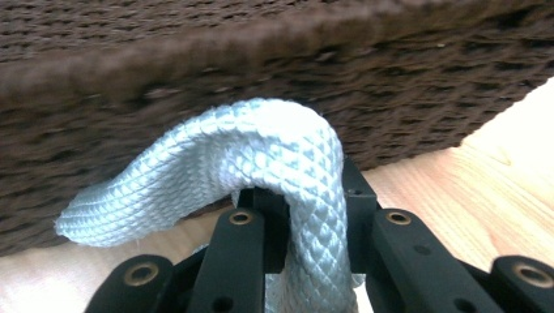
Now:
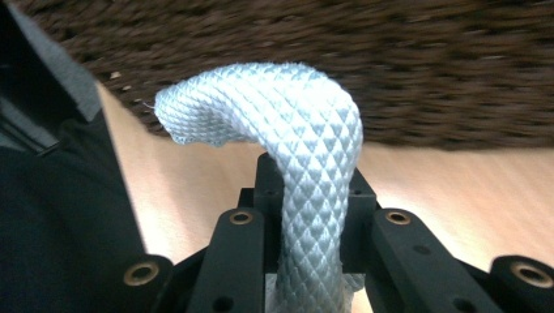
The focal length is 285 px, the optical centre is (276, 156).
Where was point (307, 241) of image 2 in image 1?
moved
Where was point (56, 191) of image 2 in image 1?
out of view
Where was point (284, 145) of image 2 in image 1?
moved
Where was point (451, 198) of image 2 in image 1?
hidden
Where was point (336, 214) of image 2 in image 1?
moved
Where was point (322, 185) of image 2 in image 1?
moved
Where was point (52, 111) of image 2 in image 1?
out of view
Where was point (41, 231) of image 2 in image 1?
out of view
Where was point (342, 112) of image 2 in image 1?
moved
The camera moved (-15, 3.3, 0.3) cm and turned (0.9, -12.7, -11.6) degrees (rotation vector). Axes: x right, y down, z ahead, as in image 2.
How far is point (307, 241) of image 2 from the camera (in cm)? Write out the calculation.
Match in image 1: it moved, so can't triangulate
Estimated depth ≈ 7.0 cm
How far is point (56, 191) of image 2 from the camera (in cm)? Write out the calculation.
Match in image 1: out of view, so can't triangulate
Estimated depth ≈ 24.2 cm
